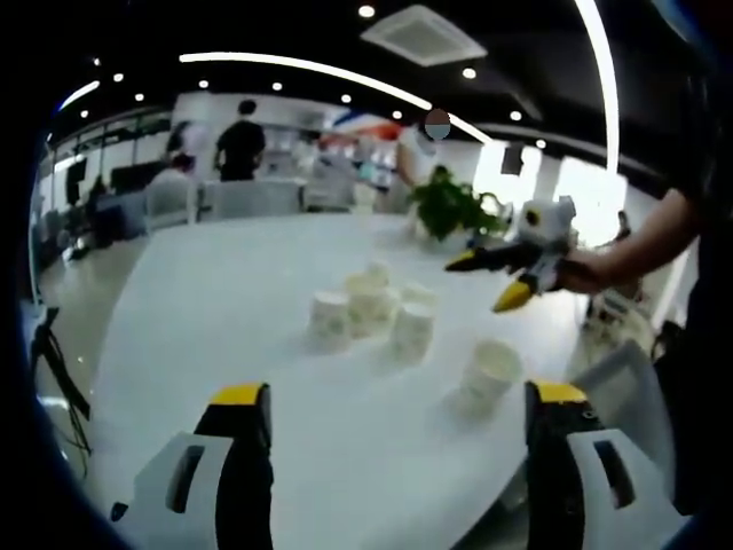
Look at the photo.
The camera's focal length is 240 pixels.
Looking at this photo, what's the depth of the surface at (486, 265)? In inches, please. 13.1 inches
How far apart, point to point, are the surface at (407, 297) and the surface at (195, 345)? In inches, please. 14.6 inches
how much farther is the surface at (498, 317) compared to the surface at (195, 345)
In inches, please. 10.4 inches
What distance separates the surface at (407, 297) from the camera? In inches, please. 16.5 inches
